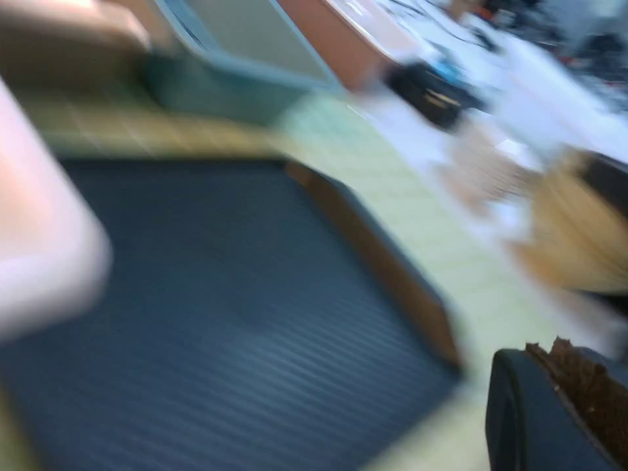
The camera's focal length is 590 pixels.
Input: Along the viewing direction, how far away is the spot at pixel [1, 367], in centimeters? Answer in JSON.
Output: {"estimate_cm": 32}
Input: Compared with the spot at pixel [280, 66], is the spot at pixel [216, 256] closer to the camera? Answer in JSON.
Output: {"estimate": true}
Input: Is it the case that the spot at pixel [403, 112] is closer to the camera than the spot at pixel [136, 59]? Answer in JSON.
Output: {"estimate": false}
